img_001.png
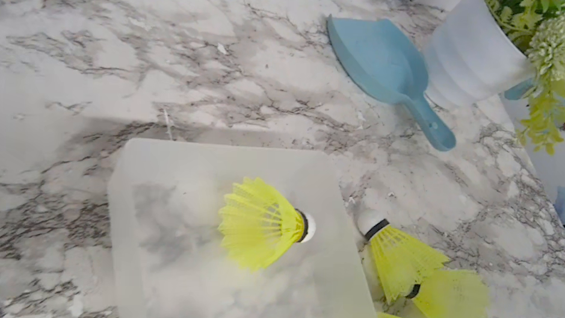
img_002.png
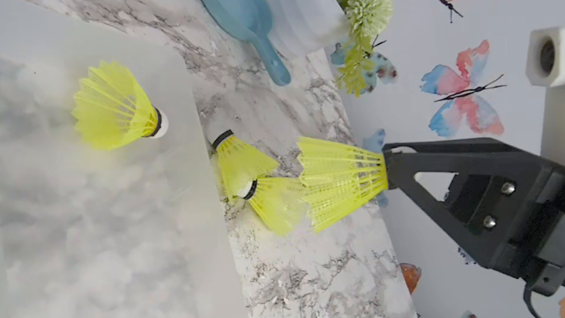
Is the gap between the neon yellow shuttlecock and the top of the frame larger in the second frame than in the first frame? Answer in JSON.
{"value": "no"}
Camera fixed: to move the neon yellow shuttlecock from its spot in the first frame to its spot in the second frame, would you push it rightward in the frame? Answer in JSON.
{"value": "no"}
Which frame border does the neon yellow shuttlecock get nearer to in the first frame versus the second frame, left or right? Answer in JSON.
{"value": "right"}
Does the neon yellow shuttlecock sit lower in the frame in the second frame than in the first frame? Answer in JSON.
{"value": "no"}
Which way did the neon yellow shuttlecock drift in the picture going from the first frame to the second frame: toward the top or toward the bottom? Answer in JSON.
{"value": "toward the top"}
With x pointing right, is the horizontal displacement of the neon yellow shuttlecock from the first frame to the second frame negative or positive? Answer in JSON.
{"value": "negative"}
